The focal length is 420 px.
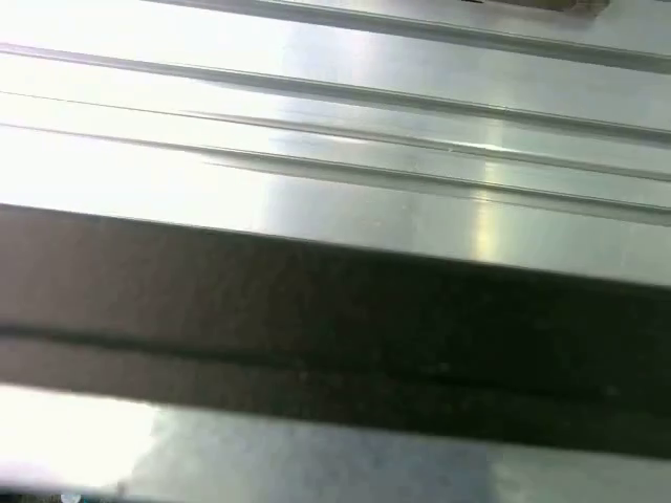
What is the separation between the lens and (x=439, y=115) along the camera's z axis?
211mm

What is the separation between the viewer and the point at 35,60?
20.5 cm

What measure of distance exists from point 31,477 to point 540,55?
1.005ft

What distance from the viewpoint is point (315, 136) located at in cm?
20.9

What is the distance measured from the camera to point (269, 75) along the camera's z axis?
0.203 meters

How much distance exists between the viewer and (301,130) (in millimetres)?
208

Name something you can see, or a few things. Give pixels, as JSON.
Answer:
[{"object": "dark strip", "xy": [336, 324]}]

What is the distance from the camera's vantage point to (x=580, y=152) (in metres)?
0.210

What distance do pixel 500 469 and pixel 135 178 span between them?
21.6 centimetres

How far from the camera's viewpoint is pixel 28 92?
0.673 feet

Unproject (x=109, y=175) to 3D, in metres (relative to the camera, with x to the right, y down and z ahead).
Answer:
(-0.111, -0.040, 0.204)

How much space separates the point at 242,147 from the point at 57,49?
104 mm

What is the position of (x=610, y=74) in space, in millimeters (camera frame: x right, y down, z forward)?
(142, -94, 210)

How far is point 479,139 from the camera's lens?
210mm

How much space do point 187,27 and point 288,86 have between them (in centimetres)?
5.7
